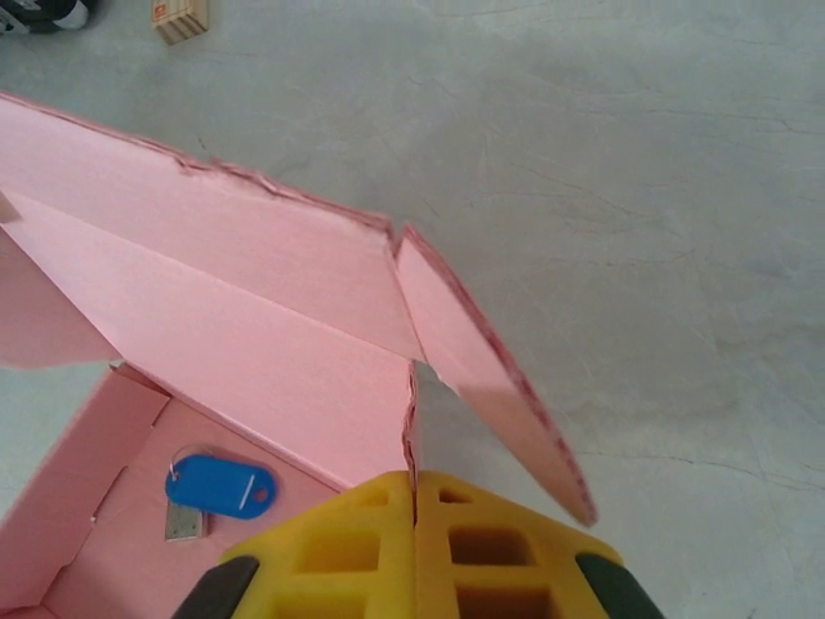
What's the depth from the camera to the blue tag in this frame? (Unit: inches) About 8.4 in.
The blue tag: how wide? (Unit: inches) About 0.8 in.
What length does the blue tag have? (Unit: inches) About 1.8 in.
